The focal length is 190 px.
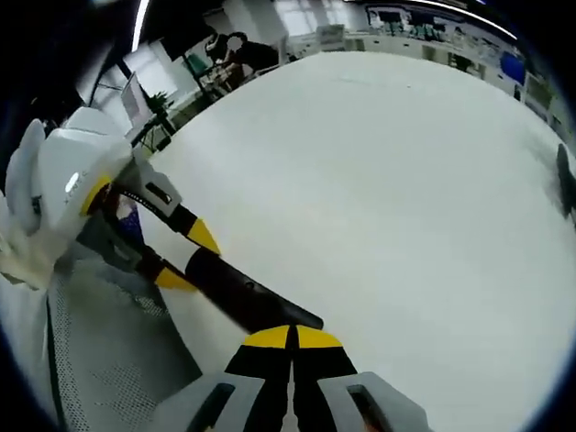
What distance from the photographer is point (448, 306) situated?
9.7 centimetres

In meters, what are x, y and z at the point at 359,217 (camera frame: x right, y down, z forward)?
(0.064, 0.001, 0.168)

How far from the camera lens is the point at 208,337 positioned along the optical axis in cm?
14.5

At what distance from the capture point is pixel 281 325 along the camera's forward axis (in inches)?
4.87

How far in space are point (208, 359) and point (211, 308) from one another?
0.052m

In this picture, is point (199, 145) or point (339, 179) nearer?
point (339, 179)

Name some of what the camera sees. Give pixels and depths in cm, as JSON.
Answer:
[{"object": "remote", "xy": [236, 289], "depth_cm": 15.4}]

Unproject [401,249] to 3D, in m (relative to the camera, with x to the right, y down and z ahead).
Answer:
(0.093, 0.026, 0.138)

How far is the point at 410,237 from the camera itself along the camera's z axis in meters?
0.140

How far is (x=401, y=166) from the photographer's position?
18.5cm

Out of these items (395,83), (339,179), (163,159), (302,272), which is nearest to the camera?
(302,272)

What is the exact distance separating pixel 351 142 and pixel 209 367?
302 mm

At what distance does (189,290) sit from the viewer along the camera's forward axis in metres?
0.184

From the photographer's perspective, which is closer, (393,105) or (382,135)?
(382,135)

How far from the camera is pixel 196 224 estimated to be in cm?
16.8

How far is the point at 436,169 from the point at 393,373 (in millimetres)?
207

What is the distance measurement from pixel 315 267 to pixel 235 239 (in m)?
0.093

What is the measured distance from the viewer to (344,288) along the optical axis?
0.137 m
